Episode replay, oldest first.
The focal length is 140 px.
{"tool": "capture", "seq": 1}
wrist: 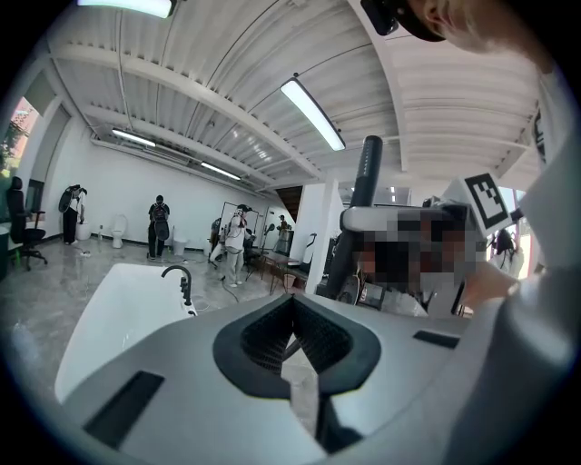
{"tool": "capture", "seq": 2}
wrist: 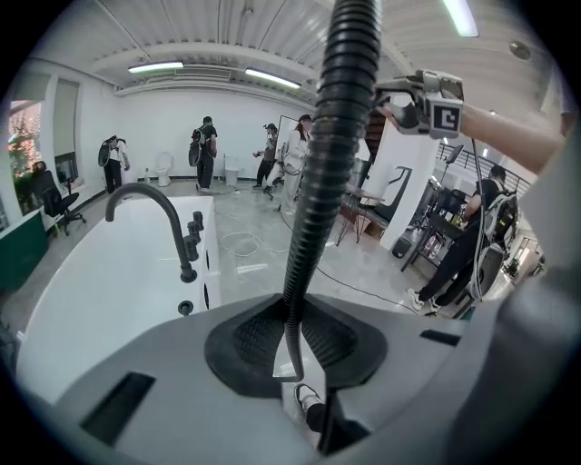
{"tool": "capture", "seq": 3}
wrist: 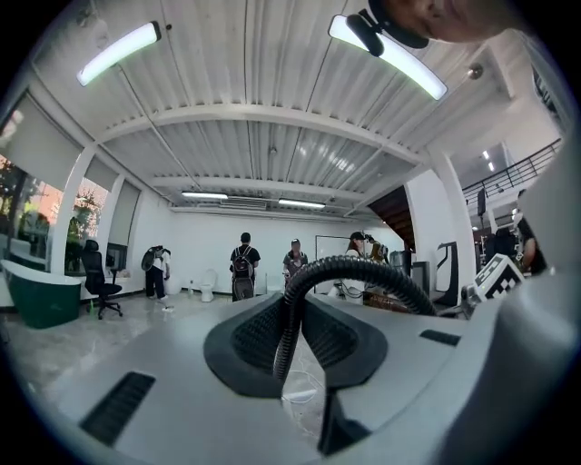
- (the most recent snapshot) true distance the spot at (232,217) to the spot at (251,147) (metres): 2.58
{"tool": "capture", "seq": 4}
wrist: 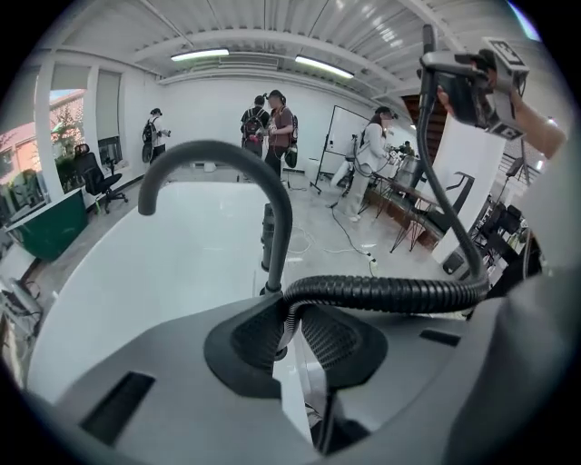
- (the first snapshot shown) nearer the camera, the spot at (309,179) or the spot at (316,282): spot at (316,282)
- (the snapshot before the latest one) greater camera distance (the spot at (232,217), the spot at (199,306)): spot at (232,217)
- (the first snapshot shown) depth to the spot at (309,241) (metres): 3.77
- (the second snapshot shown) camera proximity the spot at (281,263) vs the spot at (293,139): spot at (281,263)
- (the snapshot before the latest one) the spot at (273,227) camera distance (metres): 4.29
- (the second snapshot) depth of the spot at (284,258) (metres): 1.40
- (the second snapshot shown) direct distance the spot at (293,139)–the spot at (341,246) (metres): 1.65
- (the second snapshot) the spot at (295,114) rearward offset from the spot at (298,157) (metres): 1.64
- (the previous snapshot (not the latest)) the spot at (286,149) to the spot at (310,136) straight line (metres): 0.46
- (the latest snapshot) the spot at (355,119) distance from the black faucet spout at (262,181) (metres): 3.12
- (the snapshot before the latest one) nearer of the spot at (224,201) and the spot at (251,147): spot at (251,147)
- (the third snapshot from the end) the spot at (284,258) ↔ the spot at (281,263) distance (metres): 0.09
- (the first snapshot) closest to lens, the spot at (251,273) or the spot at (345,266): spot at (345,266)
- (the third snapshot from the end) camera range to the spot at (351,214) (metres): 2.60
